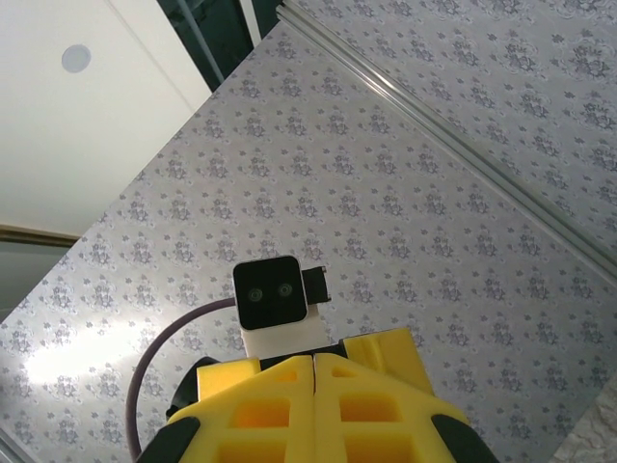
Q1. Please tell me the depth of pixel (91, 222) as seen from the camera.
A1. 2641 mm

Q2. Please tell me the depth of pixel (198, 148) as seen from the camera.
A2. 793 mm

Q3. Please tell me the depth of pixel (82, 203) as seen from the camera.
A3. 2447 mm

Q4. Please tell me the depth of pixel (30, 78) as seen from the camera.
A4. 1698 mm

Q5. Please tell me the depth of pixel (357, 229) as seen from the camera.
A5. 765 mm

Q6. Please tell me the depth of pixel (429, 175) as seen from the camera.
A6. 775 mm

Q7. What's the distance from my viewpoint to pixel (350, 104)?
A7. 798 mm

